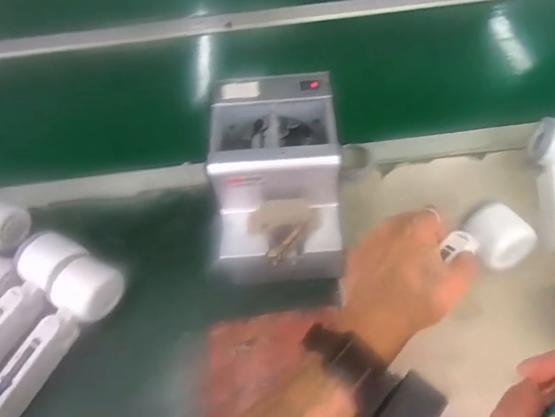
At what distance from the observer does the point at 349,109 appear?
95.6 cm

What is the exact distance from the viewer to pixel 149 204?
1.639 ft

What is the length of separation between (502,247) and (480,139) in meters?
0.21

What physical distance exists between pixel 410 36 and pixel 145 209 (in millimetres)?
660

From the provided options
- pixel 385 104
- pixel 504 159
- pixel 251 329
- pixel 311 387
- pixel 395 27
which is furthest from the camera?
pixel 385 104

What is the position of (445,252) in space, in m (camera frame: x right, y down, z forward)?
(0.163, 0.043, 0.381)

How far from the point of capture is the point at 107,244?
0.49 m

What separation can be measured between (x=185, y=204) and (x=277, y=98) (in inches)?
7.41

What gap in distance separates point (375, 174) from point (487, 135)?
0.18 metres

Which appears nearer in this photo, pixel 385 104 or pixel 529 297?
pixel 529 297

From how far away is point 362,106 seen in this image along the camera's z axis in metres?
0.94

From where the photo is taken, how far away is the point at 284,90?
1.328ft

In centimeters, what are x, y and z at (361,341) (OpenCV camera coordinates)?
(6.1, 9.6, 28.6)

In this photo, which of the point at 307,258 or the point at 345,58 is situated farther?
the point at 345,58

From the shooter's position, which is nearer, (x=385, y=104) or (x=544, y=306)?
(x=544, y=306)

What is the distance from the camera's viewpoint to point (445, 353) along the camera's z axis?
0.41m

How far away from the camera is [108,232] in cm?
48.8

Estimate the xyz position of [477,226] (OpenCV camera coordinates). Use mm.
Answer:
(205, 19, 399)

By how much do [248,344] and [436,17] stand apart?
0.73m

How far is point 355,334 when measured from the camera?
0.949 ft

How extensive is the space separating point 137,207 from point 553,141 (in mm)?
507

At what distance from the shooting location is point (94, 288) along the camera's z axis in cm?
40.9

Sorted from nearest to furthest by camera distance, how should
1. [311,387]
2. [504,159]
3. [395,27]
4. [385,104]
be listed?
1. [311,387]
2. [504,159]
3. [395,27]
4. [385,104]
